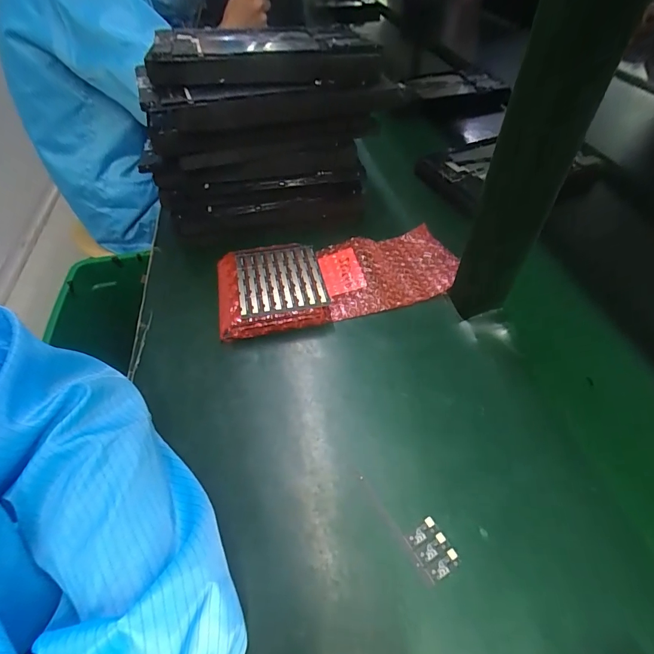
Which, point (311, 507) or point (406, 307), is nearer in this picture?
point (311, 507)

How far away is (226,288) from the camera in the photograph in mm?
416

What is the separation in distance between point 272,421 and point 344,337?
4.43 inches

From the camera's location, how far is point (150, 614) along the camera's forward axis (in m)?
0.188

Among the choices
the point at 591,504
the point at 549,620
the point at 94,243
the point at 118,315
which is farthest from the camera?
the point at 94,243

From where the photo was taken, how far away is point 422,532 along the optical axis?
272 millimetres

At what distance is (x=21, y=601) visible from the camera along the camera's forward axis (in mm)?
224

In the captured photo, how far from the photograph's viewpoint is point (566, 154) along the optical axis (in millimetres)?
268

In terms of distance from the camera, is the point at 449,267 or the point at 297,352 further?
the point at 449,267

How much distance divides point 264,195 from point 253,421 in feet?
0.899

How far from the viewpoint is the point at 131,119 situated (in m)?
0.720

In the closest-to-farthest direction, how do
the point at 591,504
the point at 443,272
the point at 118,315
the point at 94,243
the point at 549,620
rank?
the point at 549,620 < the point at 591,504 < the point at 443,272 < the point at 118,315 < the point at 94,243

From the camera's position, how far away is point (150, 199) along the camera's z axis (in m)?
0.822

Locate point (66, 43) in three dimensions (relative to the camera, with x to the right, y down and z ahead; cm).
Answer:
(-43.2, -46.9, 62.0)

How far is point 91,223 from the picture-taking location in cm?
86.8

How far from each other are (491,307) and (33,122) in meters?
0.909

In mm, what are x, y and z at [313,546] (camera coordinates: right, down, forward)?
(-10, 158, 269)

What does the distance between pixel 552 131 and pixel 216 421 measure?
1.137 feet

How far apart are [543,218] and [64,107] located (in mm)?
880

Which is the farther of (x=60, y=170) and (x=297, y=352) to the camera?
(x=60, y=170)

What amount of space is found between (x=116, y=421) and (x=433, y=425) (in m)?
0.250

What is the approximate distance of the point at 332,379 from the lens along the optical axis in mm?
355

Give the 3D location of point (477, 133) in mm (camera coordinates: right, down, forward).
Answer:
(344, -444, 857)
